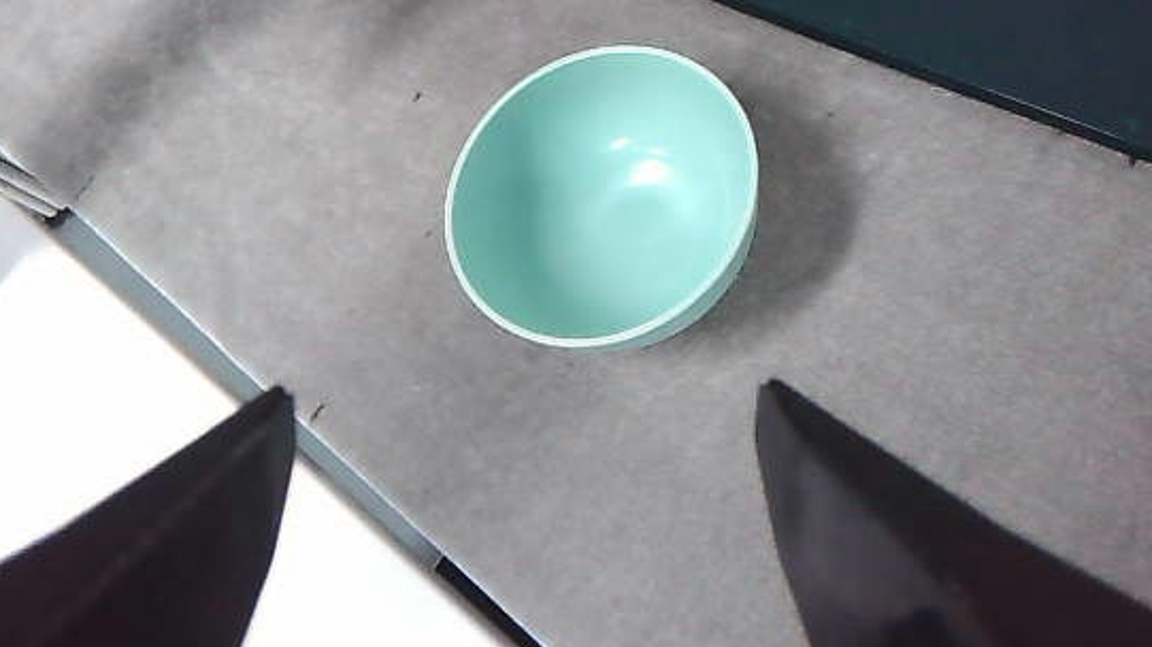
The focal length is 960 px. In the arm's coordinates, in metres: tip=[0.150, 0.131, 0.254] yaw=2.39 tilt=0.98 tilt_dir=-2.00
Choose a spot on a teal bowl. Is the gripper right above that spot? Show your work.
Teal bowl: at (605, 198)
Spot straight below the gripper: (832, 625)
Error right in the image ≈ -0.062 m
Error up in the image ≈ 0.161 m
Image right, in the arm's axes = (cos(yaw), sin(yaw)) = (cos(2.39), sin(2.39)) = (-0.731, 0.683)
Image up, in the arm's axes = (-sin(yaw), cos(yaw)) = (-0.683, -0.731)
Move = error right * image right + error up * image up = -0.062 * (-0.731, 0.683) + 0.161 * (-0.683, -0.731) = (-0.065, -0.160) m
New position = tip + move = (0.150, 0.131) + (-0.065, -0.160) = (0.085, -0.029) m
Length of the move = sqrt((-0.065)^2 + (-0.160)^2) = 0.173 m
Lined up (within 0.02 m)? 0.173 >= 0.02, so no
